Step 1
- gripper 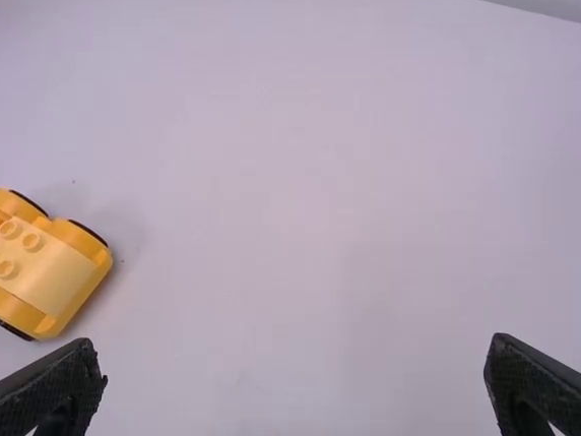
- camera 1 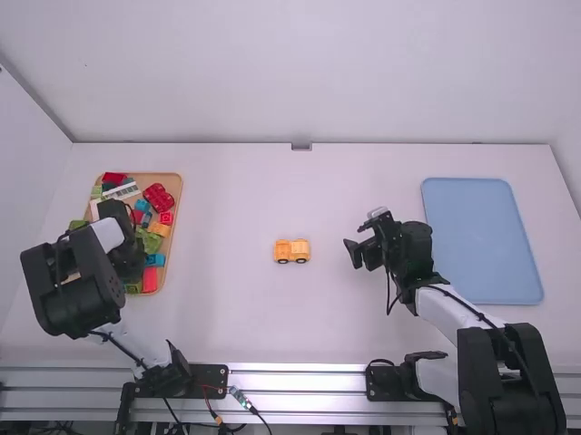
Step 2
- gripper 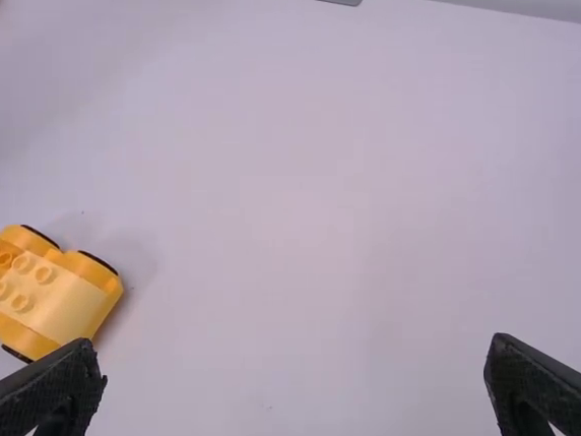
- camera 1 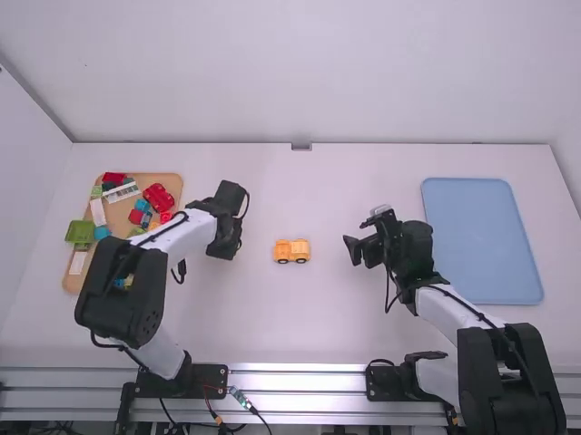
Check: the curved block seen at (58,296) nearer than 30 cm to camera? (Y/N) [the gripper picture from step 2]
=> Y
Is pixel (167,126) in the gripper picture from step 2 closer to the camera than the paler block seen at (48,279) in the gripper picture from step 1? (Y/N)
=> N
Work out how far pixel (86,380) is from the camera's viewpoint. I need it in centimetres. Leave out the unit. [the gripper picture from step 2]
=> 9.0
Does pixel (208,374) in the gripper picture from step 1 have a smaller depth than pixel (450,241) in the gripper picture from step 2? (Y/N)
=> Y
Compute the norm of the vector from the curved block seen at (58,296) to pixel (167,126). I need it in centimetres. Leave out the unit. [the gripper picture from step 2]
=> 15.8
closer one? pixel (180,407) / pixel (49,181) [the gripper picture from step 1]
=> pixel (180,407)
